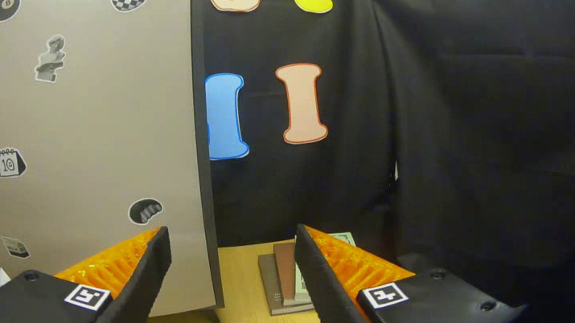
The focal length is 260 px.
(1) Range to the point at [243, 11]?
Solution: 74.6 cm
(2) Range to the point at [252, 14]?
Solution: 76.3 cm
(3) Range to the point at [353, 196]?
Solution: 101.0 cm
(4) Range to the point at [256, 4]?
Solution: 76.4 cm
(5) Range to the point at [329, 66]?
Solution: 90.3 cm
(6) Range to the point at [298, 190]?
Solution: 95.4 cm
